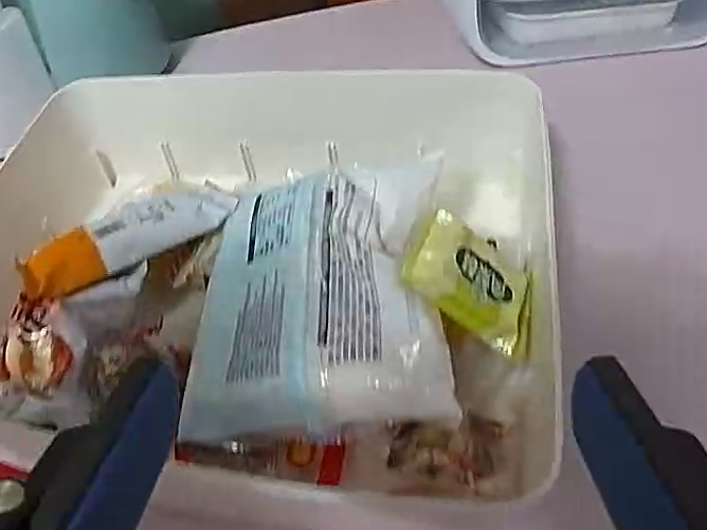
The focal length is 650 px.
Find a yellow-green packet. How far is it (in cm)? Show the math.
Location: (452, 268)
Opposite edges: (412, 238), (521, 319)
Apparent size = √((521 − 412)² + (319 − 238)²) = 136 px
Physical size ≈ 6.3 cm
Depth = focal length × physical size ÷ apparent size = 650 × 6.3 ÷ 136 = 30.1 cm
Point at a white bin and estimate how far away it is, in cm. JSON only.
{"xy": [105, 139], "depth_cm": 43.0}
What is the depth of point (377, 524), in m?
0.223
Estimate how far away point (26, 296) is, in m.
0.317
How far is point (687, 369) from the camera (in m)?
0.307
